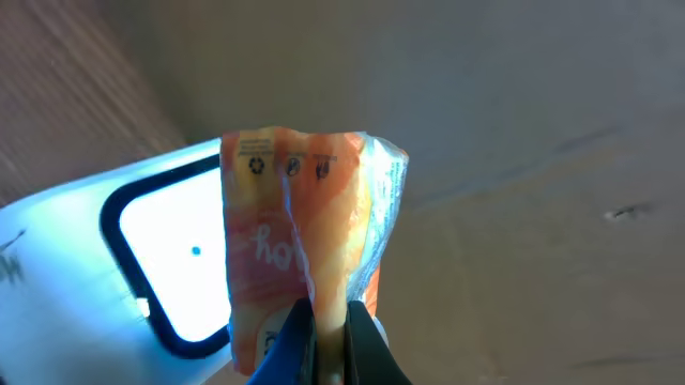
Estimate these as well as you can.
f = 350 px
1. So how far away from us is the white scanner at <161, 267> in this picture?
Looks like 12.5 centimetres.
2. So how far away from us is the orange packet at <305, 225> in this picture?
Looks like 8.3 centimetres.
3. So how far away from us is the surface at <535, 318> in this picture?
Looks like 22.9 centimetres.
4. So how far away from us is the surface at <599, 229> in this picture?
Looks like 19.3 centimetres.
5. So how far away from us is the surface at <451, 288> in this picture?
Looks like 24.3 centimetres.
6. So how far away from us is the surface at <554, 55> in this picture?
Looks like 16.9 centimetres.
